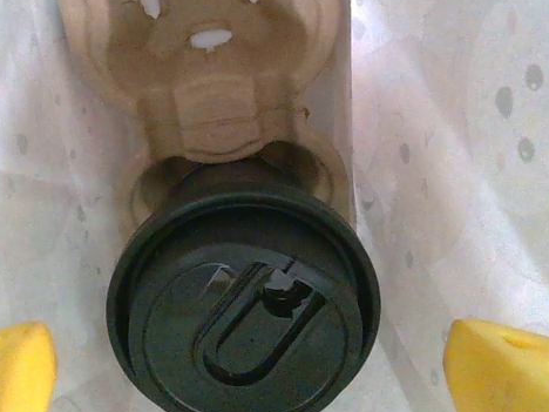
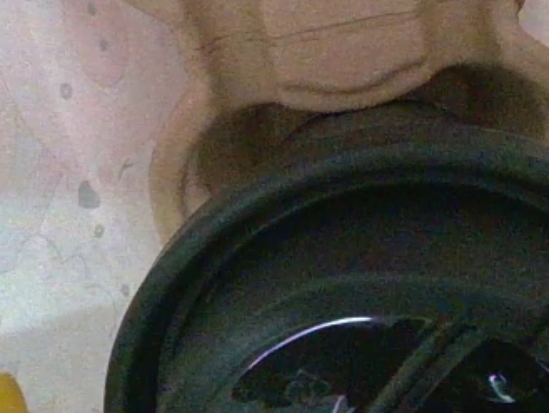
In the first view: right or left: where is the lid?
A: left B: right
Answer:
A
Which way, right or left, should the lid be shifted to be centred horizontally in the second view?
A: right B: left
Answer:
B
